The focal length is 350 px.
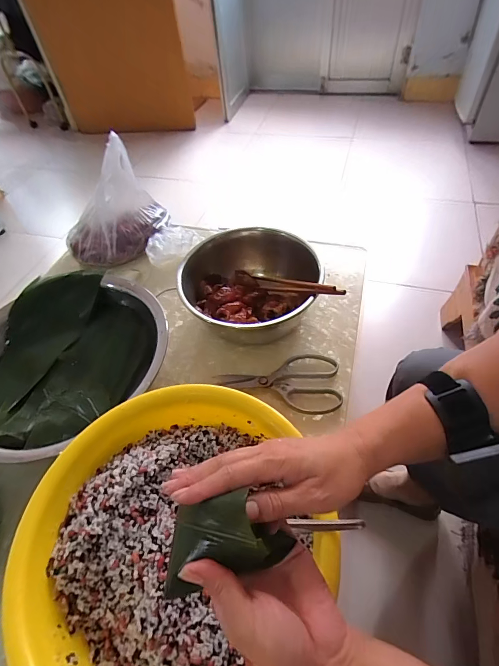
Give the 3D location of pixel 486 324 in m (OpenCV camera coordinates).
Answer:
(0.536, -0.018, 0.784)

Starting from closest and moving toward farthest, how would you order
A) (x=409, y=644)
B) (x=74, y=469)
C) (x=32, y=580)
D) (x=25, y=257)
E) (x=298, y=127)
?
(x=32, y=580), (x=74, y=469), (x=409, y=644), (x=25, y=257), (x=298, y=127)

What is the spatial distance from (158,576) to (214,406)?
0.599ft

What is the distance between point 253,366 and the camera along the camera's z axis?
0.606m

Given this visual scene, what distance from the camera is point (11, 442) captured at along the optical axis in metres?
0.468

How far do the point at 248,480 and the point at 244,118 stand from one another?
2.461 meters

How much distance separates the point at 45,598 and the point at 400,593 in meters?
0.732

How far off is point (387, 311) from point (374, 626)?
962mm

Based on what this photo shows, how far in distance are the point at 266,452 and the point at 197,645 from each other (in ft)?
0.654

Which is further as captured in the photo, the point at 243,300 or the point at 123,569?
the point at 243,300

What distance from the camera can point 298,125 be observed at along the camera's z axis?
227.7cm

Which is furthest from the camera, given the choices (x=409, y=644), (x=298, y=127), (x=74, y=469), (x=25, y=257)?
(x=298, y=127)

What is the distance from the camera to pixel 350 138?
80.14 inches

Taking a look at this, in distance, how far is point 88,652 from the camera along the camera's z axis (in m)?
0.339

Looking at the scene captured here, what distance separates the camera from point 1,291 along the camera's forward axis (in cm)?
182.6

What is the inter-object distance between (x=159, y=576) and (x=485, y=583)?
60.7 centimetres

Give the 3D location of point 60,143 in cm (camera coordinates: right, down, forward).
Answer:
(-126.8, -126.8, 232.0)

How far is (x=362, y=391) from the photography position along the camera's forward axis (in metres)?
1.432

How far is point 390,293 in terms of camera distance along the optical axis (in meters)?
1.297

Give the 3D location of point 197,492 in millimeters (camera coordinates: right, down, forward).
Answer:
(-39, 119, 259)

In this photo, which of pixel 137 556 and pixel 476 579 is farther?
pixel 476 579

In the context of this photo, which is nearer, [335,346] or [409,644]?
[335,346]

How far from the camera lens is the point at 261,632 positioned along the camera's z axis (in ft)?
0.721
